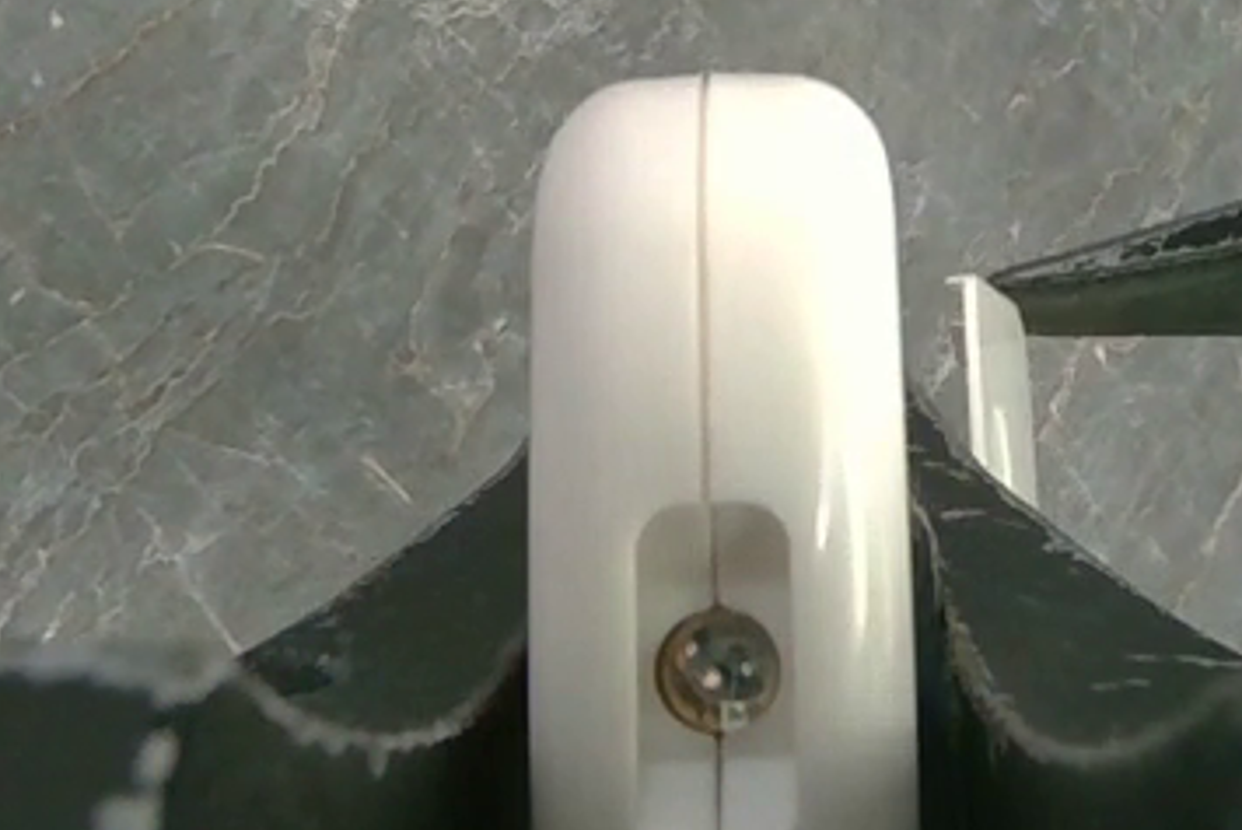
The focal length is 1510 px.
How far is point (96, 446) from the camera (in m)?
0.263
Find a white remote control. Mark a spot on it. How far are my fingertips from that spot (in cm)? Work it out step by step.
Where the fingertips would meet: pixel (749, 389), depth: about 14.9 cm
White remote control: pixel (718, 365), depth: about 6.3 cm
Forward = object depth - fingertip depth = 6.3 - 14.9 = -8.6 cm
Right of the fingertips: about 0.0 cm
Down from the fingertips: about -1.2 cm
Total distance = sqrt(forward^2 + right^2 + down^2) = sqrt((-8.6)^2 + 0.0^2 + (-1.2)^2) = 8.7 cm
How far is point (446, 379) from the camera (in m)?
0.309
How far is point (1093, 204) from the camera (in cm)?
46.7
